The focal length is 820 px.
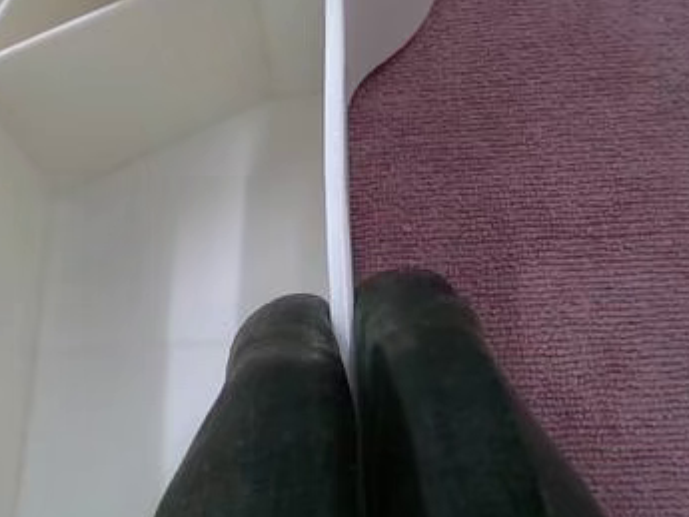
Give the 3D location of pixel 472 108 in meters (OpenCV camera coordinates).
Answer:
(0.022, -0.027, 0.147)

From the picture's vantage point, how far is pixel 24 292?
145 mm

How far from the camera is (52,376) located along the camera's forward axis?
0.468 feet

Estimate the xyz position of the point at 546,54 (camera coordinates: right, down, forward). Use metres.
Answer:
(0.036, -0.037, 0.152)

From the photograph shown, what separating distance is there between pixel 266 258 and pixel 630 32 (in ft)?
0.256

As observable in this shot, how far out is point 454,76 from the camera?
5.87 inches

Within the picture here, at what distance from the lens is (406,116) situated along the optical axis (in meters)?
0.145

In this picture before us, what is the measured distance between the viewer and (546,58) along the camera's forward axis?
151mm

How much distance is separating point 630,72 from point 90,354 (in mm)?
109

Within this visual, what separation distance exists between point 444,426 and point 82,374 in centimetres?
9.5

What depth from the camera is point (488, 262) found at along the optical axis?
0.134 metres

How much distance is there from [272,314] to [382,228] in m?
0.055

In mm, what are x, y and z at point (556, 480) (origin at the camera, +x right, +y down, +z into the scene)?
(15, 16, 61)

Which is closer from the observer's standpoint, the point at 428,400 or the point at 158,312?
the point at 428,400

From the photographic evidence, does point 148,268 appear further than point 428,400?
Yes

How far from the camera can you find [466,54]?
15.1cm

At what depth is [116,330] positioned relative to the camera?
0.145 m

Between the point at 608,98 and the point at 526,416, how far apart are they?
0.096 metres

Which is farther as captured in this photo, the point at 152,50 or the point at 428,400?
the point at 152,50

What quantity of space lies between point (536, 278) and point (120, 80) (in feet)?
0.275

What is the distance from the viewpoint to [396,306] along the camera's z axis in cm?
8.4
